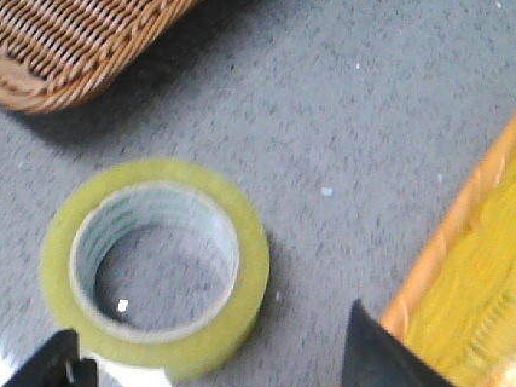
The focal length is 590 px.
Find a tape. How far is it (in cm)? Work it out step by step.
Pixel: (131, 196)
Endpoints: (48, 232), (261, 296)
Size in the image = sqrt((261 - 48)^2 + (296 - 232)^2) = 222 px
Actual size ≈ 10.8 cm
Distance from the camera = focal length * actual size / size in the image = 590 * 10.8 / 222 = 28.7 cm
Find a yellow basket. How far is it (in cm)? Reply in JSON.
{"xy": [499, 287], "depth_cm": 31.5}
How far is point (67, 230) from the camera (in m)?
0.293
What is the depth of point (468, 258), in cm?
28.7
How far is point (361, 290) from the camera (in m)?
0.329
